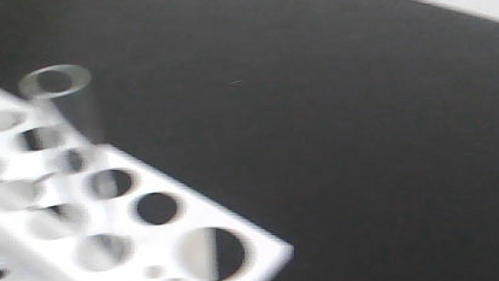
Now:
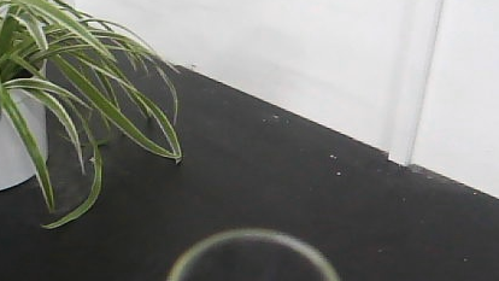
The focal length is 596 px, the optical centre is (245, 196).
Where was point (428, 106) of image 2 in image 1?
out of view
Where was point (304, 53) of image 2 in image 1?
out of view
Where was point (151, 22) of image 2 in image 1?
out of view
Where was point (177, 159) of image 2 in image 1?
out of view
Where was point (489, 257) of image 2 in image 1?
[378, 33]
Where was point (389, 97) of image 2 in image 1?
out of view
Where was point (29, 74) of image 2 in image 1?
out of view
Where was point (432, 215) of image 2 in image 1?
[325, 6]
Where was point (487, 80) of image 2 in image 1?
out of view
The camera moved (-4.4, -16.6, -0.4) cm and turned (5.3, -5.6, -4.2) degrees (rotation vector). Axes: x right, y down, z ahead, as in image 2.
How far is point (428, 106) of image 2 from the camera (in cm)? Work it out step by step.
Match in image 1: out of view, so can't triangulate
Depth by eye ≈ 73.5 cm
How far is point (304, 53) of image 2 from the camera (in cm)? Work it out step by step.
Match in image 1: out of view, so can't triangulate
Depth by eye ≈ 83.3 cm
